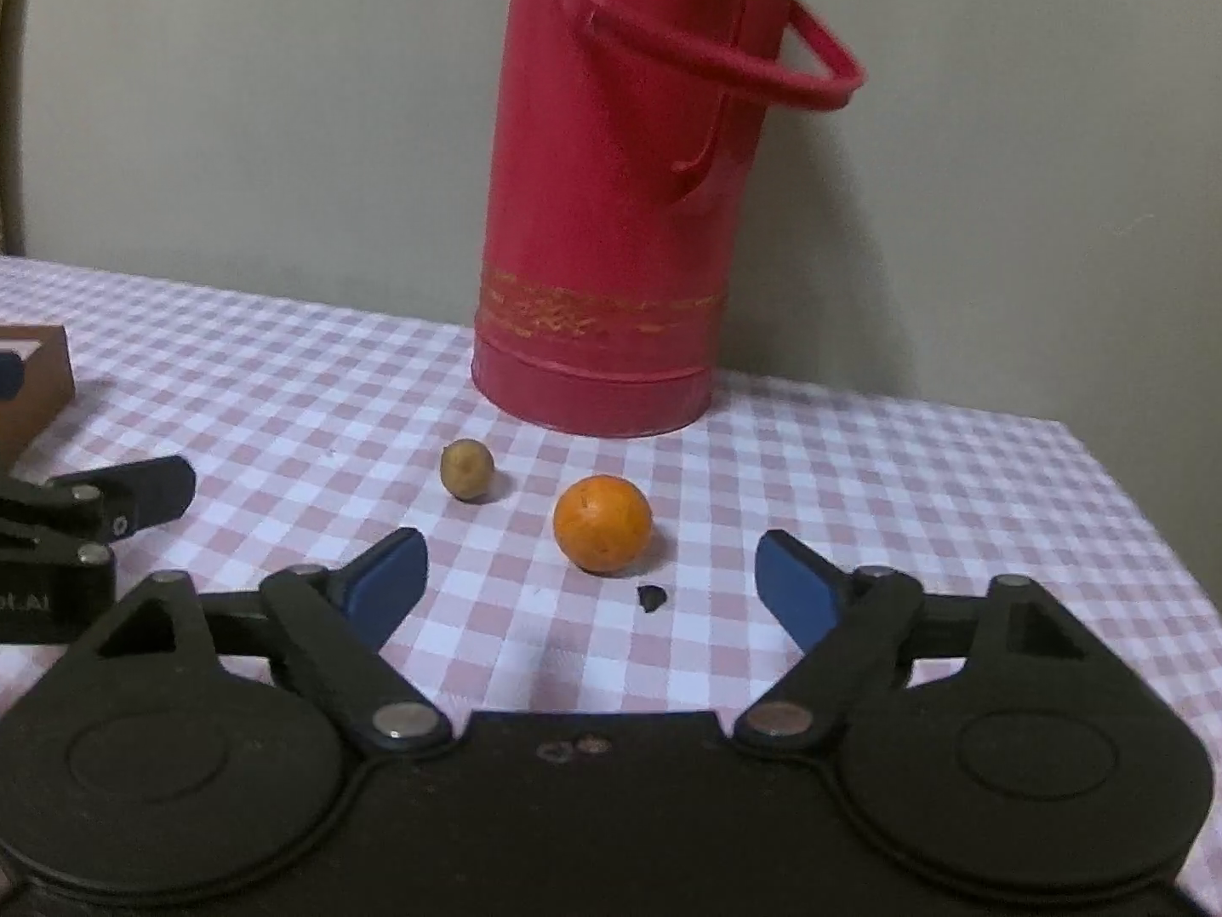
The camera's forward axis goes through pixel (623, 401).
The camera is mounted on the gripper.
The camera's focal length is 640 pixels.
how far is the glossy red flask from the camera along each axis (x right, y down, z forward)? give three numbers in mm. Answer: (16, -111, 285)
